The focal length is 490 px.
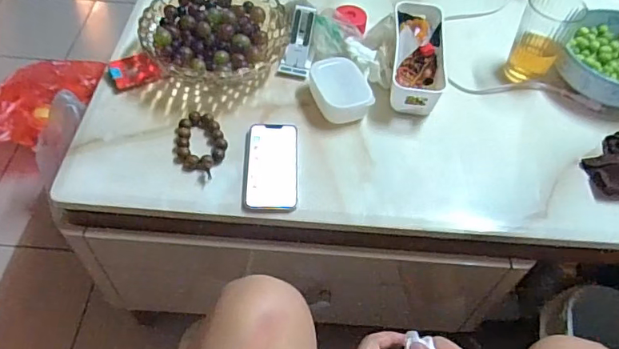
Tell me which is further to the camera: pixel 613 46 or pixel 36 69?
pixel 36 69

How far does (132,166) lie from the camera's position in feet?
2.235

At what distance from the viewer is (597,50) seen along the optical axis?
2.725ft

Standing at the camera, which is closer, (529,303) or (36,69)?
(529,303)

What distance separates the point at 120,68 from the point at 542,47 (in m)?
0.667

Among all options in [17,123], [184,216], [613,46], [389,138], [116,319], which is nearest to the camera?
[184,216]

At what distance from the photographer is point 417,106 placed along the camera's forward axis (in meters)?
0.739

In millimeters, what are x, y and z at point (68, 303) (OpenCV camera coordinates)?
(-497, 266, 1011)

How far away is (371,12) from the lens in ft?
3.019

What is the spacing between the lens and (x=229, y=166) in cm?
68.0

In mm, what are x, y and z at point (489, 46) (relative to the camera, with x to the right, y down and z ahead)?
(322, -229, 880)

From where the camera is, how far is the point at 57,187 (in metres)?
0.651

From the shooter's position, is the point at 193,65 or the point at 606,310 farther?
the point at 606,310

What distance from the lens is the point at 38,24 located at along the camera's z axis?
1706 mm

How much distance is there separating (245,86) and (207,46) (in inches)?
3.58

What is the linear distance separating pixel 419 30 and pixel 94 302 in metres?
0.824

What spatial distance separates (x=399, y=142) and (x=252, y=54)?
0.274 m

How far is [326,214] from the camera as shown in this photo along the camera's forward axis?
0.648m

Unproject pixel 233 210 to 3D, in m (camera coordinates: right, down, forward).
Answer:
(-0.100, 0.048, 0.647)

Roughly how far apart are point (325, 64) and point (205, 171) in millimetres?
249

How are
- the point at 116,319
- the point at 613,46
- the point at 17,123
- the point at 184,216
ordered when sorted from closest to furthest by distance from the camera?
the point at 184,216, the point at 613,46, the point at 116,319, the point at 17,123

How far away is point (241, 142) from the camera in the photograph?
0.701 meters

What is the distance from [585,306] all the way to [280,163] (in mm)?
632
